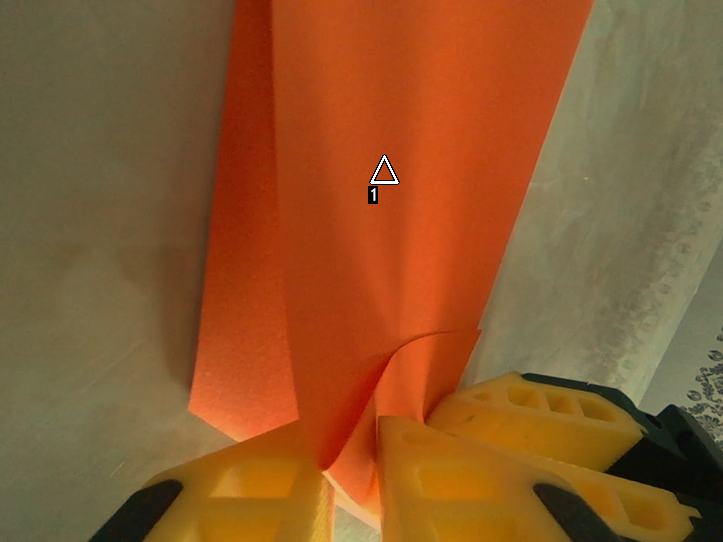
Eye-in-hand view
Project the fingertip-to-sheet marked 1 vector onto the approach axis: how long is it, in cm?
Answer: 2.0 centimetres
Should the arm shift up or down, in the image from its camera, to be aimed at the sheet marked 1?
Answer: up
